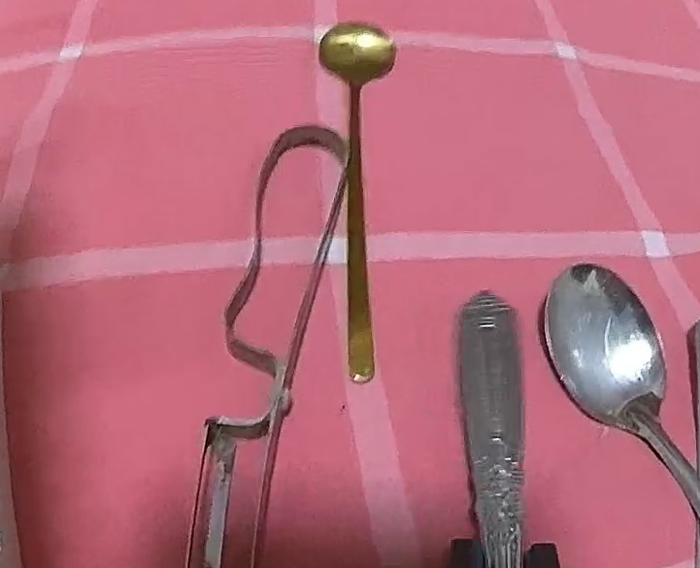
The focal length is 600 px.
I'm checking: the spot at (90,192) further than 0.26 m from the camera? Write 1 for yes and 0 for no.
0
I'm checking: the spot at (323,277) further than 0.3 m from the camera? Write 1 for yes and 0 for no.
0
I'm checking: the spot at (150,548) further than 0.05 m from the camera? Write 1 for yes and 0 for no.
1
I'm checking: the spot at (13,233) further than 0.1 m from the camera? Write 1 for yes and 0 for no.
1
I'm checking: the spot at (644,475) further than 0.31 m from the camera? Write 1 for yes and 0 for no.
0
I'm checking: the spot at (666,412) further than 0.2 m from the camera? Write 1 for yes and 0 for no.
0
